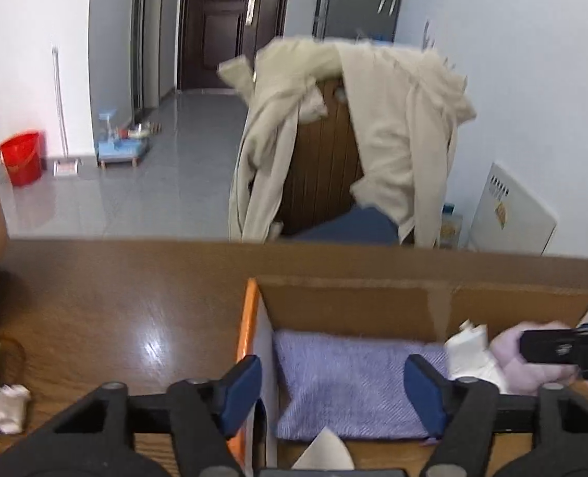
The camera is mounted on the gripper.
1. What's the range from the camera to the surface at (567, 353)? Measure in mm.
191mm
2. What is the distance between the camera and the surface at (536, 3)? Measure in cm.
93.8cm
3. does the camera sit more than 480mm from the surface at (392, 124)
yes
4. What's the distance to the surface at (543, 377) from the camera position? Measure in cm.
24.1cm
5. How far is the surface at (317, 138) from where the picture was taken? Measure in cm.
87.9cm
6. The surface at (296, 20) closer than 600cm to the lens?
yes
